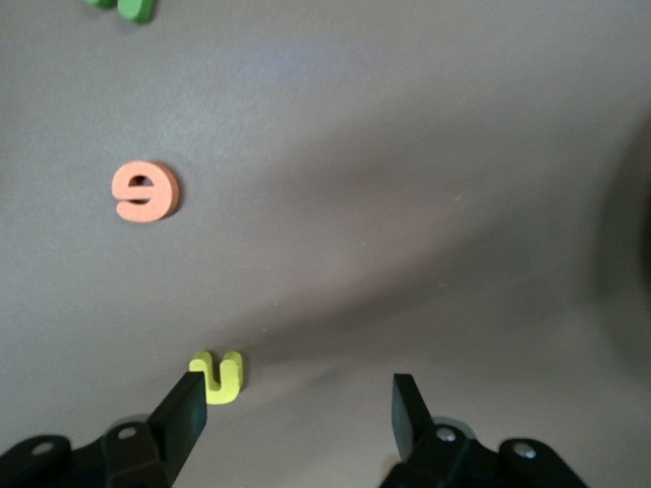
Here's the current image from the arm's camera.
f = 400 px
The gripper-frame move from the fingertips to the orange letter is 6.9 cm left, 7.7 cm up and 1.6 cm forward.
